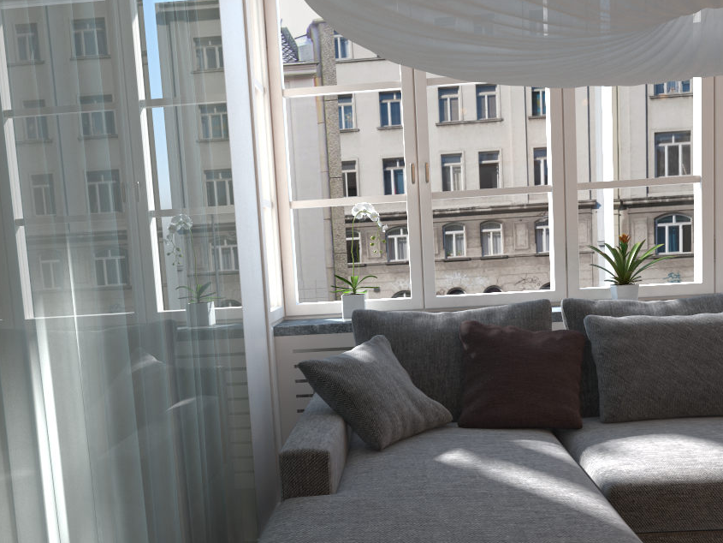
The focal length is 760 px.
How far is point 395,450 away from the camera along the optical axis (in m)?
2.56

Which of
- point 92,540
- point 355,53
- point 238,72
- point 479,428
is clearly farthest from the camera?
point 355,53

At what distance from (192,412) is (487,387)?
1231 millimetres

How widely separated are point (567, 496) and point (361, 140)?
60.0 meters

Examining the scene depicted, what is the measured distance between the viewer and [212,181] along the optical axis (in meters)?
2.48

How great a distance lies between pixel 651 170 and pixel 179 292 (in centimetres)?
5312

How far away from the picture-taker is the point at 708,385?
9.11 feet

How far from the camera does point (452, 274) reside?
59.0m

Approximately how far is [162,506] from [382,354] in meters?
1.30

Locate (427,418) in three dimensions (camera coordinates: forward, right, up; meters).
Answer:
(2.76, 0.24, -0.54)

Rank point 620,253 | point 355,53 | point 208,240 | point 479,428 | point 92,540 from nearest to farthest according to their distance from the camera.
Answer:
point 92,540
point 208,240
point 479,428
point 620,253
point 355,53

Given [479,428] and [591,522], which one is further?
[479,428]

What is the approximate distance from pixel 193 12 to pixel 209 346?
102cm

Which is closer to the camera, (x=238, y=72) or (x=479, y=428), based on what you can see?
(x=479, y=428)

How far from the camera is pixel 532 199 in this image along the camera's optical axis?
56.7 metres

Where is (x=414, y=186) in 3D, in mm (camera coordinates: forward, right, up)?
(3688, 254, 405)

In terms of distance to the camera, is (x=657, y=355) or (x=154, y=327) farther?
(x=657, y=355)

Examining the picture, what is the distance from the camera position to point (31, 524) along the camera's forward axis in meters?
1.14

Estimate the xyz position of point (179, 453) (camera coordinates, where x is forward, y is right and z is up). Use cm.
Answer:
(191, -47, -47)

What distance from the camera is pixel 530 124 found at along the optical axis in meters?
56.5

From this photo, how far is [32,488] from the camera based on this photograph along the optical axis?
116 cm

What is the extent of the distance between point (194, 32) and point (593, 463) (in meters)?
1.84

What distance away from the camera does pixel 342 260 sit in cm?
6073
